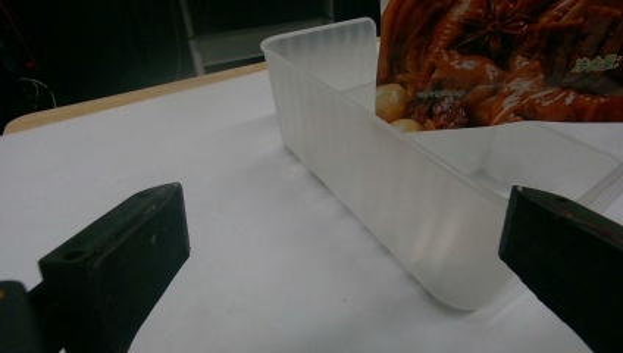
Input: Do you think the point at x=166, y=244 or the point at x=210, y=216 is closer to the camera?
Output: point at x=166, y=244
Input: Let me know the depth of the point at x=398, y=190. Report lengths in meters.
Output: 0.169
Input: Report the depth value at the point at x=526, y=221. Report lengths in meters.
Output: 0.079
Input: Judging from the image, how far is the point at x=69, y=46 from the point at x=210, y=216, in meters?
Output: 1.712
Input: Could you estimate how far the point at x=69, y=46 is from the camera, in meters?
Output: 1.447
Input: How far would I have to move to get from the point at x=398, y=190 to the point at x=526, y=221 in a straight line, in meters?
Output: 0.090
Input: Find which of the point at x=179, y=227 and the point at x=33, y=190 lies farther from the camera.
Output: point at x=33, y=190
